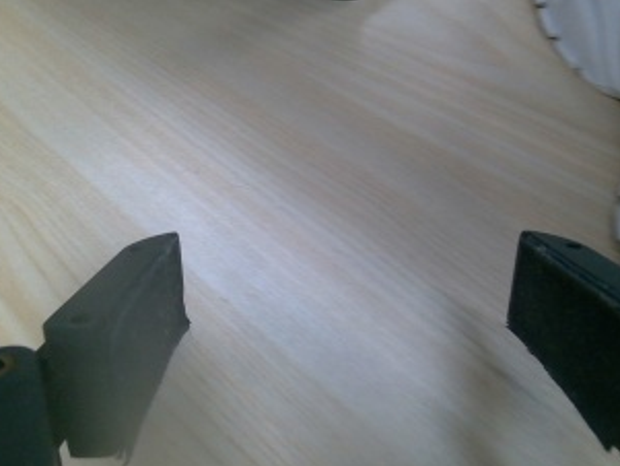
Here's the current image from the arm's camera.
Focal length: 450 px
pixel (149, 64) depth estimate - 167 mm
pixel (73, 198) depth estimate - 138 mm
pixel (124, 139) depth estimate - 150 mm
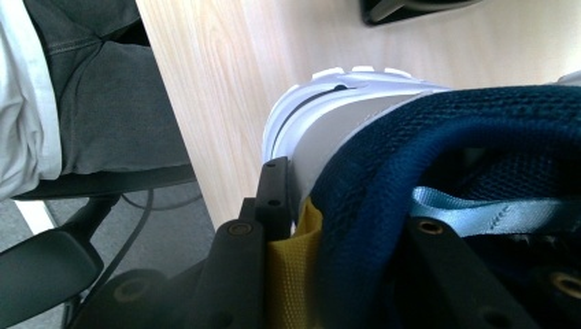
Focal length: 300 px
pixel (235, 259) depth estimate - 63 mm
pixel (476, 85) depth estimate - 342 mm
pixel (326, 59) depth estimate - 334 mm
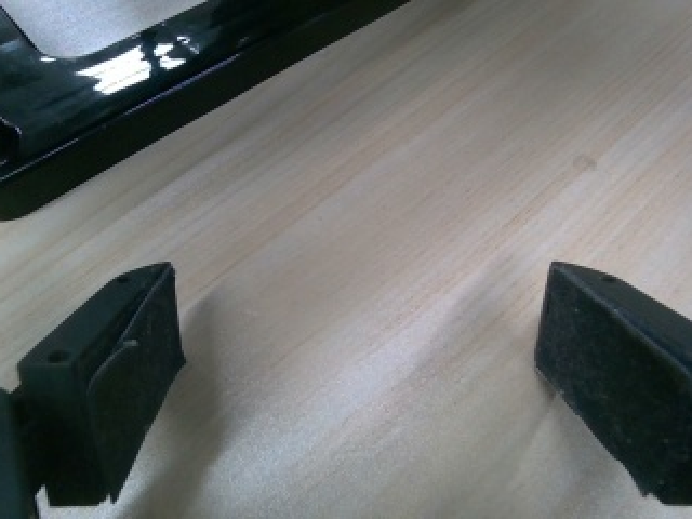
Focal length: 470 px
pixel (621, 57) depth estimate - 156 mm
pixel (178, 46) depth estimate - 130 mm
pixel (429, 262) depth estimate - 116 mm
